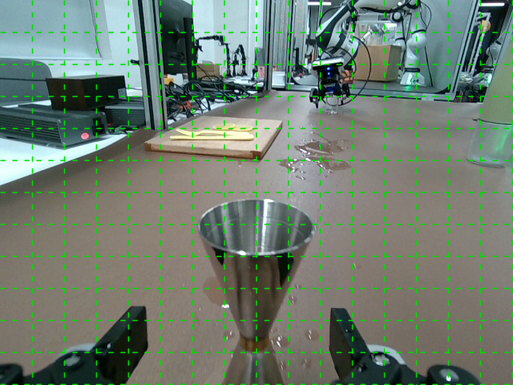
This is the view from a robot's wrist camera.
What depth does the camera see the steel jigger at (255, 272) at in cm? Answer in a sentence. Its depth is about 11.3 cm.
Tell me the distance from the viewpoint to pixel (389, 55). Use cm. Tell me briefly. Roughly 281.4 cm.
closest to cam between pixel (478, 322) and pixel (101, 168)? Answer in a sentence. Pixel (478, 322) is closest.
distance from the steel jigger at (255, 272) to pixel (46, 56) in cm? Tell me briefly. 306.6 cm
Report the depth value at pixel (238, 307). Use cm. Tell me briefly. Looks like 13.0 cm.
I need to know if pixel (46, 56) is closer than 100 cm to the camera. no
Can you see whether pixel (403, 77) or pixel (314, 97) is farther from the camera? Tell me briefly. pixel (403, 77)
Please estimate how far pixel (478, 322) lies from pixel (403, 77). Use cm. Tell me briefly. Best guess: 292.0 cm.
